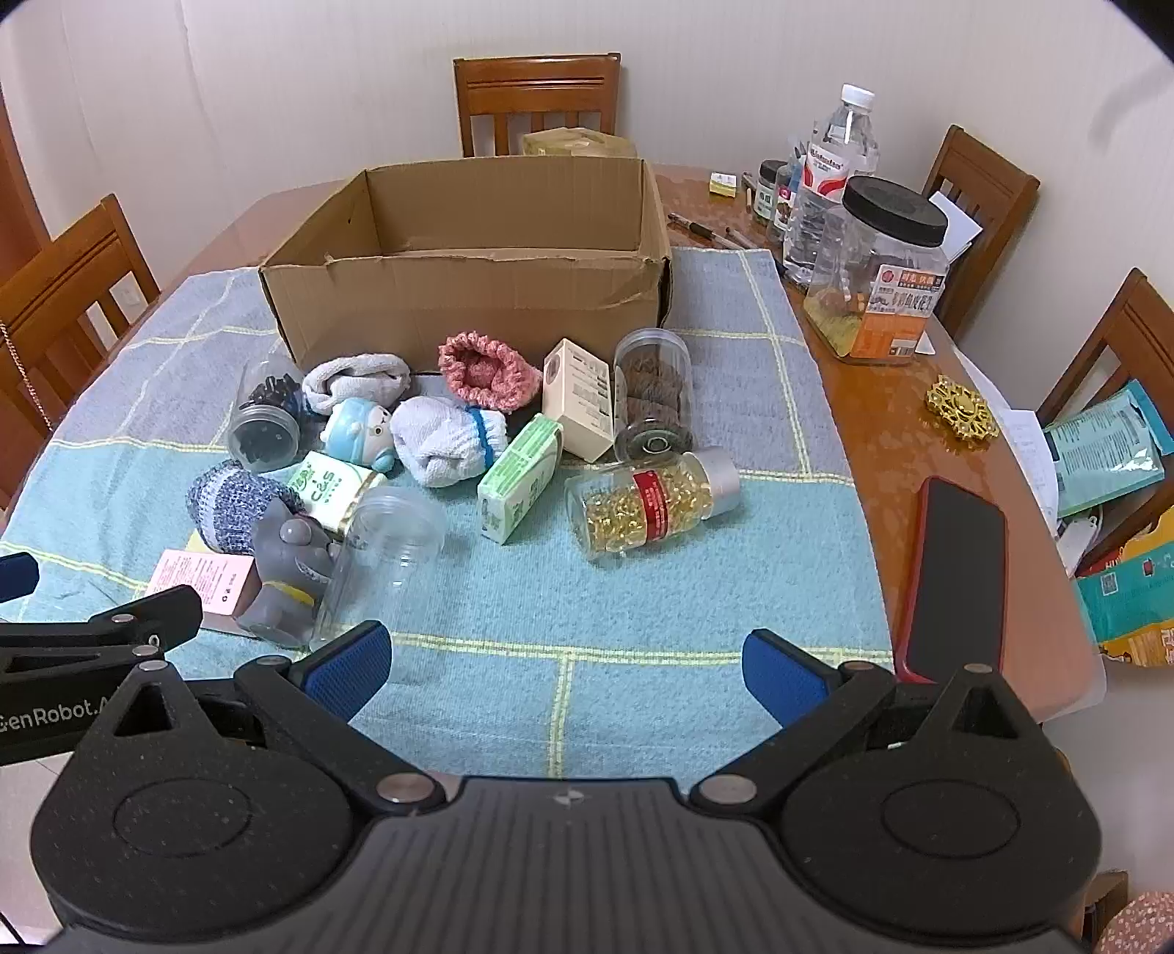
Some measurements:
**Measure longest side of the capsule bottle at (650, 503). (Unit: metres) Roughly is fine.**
I make the capsule bottle at (650, 503) about 0.10 m.

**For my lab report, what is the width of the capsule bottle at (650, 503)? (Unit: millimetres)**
42 mm, roughly.

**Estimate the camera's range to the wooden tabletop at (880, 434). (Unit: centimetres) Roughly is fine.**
About 37 cm.

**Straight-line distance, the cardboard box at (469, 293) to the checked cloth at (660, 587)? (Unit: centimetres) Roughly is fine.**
Around 22 cm.

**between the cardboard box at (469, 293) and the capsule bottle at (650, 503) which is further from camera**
The cardboard box, I'd say.

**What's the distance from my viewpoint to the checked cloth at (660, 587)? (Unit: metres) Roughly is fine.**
Looks like 0.30 m.

